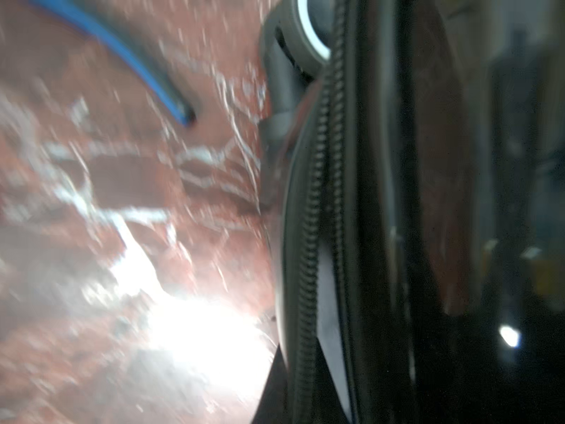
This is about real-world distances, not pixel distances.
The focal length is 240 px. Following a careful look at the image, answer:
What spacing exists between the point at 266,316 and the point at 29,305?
0.138 meters

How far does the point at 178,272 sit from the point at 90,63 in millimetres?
122

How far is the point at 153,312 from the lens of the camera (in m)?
0.162

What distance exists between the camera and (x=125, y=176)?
14.9cm

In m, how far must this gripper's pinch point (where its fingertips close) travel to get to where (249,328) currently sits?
0.095

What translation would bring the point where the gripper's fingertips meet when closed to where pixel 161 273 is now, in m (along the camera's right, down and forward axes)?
(-0.085, -0.013, 0.065)

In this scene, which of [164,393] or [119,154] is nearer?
[119,154]

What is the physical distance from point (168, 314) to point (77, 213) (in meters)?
0.078

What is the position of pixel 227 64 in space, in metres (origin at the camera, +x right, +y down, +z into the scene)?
(-0.035, -0.089, 0.156)

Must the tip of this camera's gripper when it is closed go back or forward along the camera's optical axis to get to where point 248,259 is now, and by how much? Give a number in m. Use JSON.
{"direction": "forward", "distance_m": 0.079}

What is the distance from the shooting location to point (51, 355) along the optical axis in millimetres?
150

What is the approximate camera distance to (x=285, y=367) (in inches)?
2.94

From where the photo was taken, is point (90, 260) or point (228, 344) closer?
point (90, 260)

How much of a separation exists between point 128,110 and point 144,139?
0.017 m

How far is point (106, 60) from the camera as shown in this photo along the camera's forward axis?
0.140 metres

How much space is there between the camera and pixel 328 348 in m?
0.084

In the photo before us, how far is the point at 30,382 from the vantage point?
0.488 feet

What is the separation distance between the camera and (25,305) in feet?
0.472

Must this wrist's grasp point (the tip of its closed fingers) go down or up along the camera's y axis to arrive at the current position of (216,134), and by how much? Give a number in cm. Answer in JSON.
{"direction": "up", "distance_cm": 9.8}

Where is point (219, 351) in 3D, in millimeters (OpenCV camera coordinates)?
(-45, 95, 176)

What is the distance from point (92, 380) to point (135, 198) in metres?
0.110

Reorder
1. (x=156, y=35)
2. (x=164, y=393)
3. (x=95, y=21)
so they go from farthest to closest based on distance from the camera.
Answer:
(x=164, y=393) > (x=156, y=35) > (x=95, y=21)

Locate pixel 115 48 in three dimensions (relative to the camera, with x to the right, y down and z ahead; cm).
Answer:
(-8.4, -7.7, 12.6)

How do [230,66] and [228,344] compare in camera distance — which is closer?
[230,66]

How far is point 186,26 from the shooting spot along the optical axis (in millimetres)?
147

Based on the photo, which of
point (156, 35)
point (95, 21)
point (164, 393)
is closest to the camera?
point (95, 21)

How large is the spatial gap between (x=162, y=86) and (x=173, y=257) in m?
0.096
